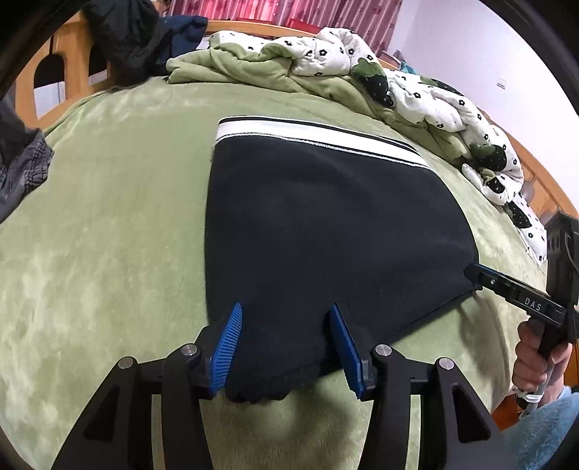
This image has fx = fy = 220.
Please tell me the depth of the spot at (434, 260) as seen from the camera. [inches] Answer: 7 in
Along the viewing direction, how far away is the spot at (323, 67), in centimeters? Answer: 52 cm
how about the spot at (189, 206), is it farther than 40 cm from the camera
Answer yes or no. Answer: no
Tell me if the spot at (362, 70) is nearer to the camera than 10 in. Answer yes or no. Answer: no
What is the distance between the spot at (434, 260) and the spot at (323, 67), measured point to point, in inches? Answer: 27 in
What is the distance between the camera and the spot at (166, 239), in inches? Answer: 6 in
